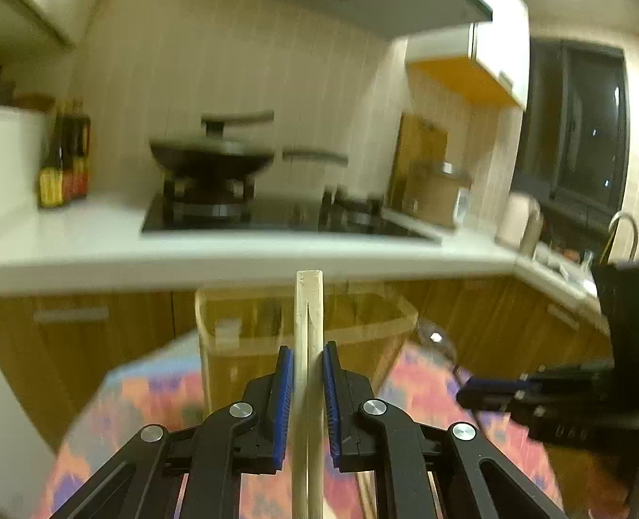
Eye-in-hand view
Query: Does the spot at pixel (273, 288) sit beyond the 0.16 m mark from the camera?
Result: Yes
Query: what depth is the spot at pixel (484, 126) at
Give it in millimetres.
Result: Approx. 1247 mm
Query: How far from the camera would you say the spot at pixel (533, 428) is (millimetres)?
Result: Approx. 109 mm
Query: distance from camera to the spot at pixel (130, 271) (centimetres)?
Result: Approx. 33.7 cm
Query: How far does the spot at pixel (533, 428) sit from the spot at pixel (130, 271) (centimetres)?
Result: Approx. 45.5 cm
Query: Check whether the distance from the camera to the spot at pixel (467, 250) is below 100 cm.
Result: Yes
